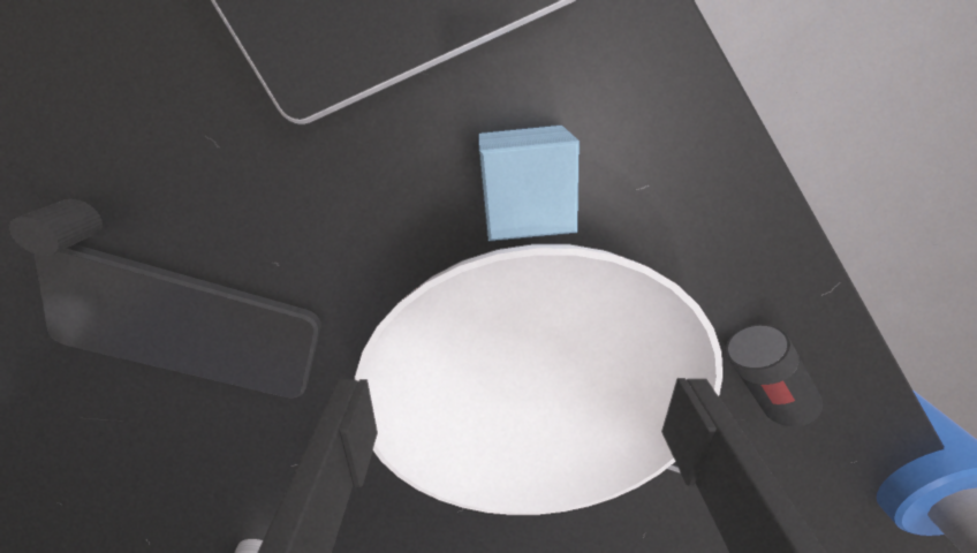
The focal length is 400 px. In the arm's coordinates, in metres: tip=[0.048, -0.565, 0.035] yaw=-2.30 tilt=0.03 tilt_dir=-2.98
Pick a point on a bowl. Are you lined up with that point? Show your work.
Bowl: pixel (534, 378)
Where the gripper would land: (502, 258)
Gap right in the picture ≈ 0.024 m
Gap up in the picture ≈ -0.108 m
Picture right, in the arm's axes = (cos(yaw), sin(yaw)) = (cos(-2.30), sin(-2.30)) = (-0.666, -0.746)
Picture up, in the arm's axes = (-sin(yaw), cos(yaw)) = (0.746, -0.666)
Move = gap right * picture right + gap up * picture up = 0.024 * (-0.666, -0.746) + (-0.108) * (0.746, -0.666) = (-0.097, 0.054) m
New position = tip + move = (0.048, -0.565) + (-0.097, 0.054) = (-0.049, -0.511) m
Length of the move = sqrt((-0.097)^2 + 0.054^2) = 0.111 m
Lined up (within 0.02 m)? 0.111 >= 0.02, so no
